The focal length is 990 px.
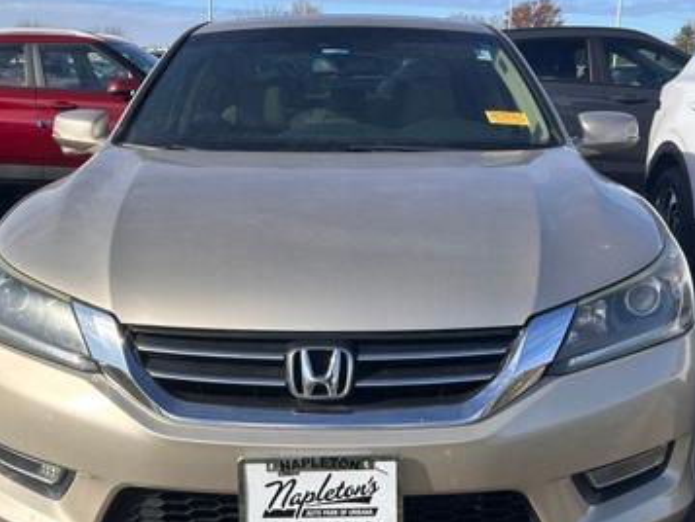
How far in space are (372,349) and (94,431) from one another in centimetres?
66

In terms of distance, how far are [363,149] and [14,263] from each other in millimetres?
1260

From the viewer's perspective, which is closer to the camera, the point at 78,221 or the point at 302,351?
the point at 302,351

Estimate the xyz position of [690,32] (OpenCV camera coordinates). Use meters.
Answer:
(16.91, -11.24, 49.85)

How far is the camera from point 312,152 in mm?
3272

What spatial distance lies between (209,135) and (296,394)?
1.51m

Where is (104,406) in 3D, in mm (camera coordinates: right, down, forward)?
(-557, 332, 2233)

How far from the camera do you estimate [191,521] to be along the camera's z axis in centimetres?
229

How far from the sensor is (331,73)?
374 cm

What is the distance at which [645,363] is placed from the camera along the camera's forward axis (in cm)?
236

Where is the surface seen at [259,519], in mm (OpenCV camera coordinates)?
(-198, 584, 2194)

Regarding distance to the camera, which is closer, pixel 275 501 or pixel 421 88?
pixel 275 501

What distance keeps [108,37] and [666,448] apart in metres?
8.15

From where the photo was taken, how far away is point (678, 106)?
19.9 feet

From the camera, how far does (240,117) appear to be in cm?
355

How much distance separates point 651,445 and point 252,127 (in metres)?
1.81

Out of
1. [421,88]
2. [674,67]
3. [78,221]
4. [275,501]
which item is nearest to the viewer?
[275,501]

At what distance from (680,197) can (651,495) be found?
3846 millimetres

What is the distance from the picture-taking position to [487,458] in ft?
7.10

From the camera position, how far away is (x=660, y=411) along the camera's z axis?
7.69ft

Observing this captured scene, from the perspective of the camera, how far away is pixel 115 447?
2212mm

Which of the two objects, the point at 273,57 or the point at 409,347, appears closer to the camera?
the point at 409,347

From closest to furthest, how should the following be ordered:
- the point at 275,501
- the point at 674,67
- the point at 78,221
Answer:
the point at 275,501 < the point at 78,221 < the point at 674,67
